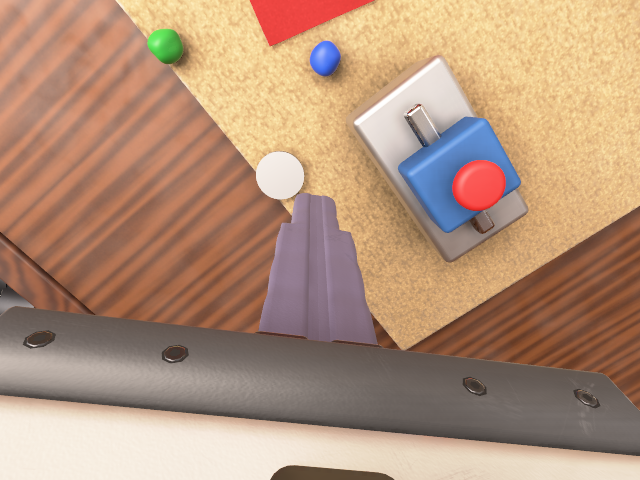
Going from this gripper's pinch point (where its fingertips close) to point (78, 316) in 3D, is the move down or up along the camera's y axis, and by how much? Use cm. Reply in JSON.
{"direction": "down", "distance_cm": 2.9}

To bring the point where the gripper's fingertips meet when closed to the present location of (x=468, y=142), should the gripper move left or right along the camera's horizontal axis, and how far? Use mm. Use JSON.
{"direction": "right", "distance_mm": 90}

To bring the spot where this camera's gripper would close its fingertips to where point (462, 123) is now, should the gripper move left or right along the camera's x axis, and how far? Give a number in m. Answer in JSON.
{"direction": "right", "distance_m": 0.091}

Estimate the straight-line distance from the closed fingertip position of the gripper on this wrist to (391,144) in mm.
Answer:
81

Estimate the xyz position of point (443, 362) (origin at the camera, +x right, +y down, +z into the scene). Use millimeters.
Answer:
(26, 26, 79)

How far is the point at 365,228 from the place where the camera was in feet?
1.048

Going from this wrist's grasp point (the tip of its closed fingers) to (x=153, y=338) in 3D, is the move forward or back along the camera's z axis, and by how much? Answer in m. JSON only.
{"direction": "back", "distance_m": 0.135}

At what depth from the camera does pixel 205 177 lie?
0.313 m

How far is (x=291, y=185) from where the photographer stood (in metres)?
0.299

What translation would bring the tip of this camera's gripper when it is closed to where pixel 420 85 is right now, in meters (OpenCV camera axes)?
(0.067, -0.083, 0.026)

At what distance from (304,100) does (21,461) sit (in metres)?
0.270

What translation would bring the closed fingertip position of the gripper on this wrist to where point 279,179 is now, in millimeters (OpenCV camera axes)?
(-28, -34, 89)

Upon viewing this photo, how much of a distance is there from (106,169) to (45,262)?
0.108 meters

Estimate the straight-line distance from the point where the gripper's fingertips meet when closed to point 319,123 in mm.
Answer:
110

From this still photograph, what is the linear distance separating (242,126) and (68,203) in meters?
0.166

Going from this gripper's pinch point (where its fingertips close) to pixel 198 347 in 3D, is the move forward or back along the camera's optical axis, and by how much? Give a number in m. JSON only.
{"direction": "back", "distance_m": 0.136}

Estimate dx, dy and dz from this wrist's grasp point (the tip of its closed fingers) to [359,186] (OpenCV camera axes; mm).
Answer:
(36, -30, 99)

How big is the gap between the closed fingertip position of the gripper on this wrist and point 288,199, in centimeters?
10.4

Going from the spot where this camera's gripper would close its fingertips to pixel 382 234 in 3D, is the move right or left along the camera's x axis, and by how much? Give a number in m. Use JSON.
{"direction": "right", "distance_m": 0.058}

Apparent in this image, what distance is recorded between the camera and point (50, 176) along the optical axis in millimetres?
307
